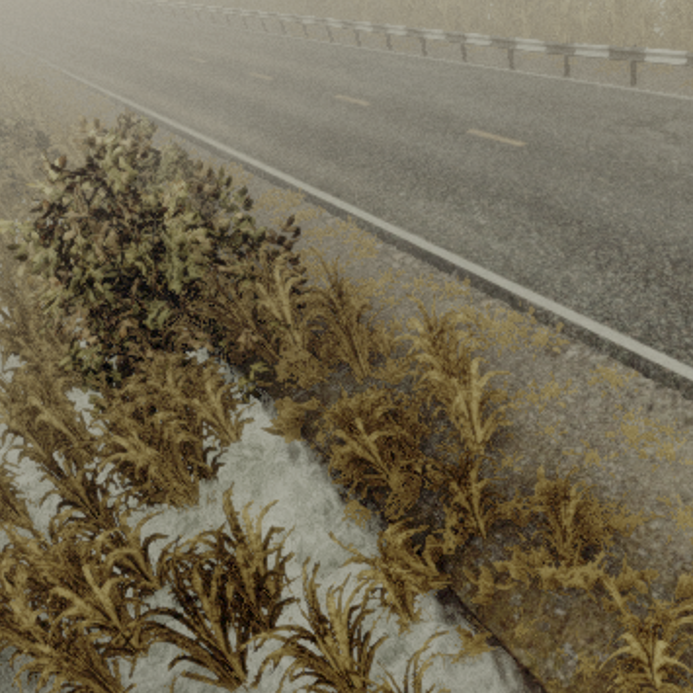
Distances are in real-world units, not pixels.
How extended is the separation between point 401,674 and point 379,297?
5.89 m

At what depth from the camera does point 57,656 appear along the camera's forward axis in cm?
587

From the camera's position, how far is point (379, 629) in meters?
6.45

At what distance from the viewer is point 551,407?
295 inches

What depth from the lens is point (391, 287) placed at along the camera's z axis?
1042 centimetres

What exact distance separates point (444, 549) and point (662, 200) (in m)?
7.16

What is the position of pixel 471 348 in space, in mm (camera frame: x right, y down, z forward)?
(1376, 22, 6588)

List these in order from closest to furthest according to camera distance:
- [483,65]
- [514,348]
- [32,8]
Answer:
[514,348]
[483,65]
[32,8]

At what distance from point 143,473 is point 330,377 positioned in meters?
2.76

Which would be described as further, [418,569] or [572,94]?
[572,94]

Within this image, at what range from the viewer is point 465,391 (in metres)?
6.64

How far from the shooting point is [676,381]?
23.3 ft

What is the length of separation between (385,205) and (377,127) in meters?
4.14

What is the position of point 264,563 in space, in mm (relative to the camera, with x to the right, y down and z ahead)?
(-796, 2235, 6584)

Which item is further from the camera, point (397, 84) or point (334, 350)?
point (397, 84)

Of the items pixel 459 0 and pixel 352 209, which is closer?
pixel 352 209

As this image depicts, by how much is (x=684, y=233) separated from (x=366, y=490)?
6.29 meters

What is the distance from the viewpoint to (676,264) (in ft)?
28.0

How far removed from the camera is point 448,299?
980 cm

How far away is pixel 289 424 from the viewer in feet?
28.4

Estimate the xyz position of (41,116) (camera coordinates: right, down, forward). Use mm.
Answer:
(-9868, -7625, 22200)

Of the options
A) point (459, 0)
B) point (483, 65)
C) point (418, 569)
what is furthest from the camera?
point (459, 0)
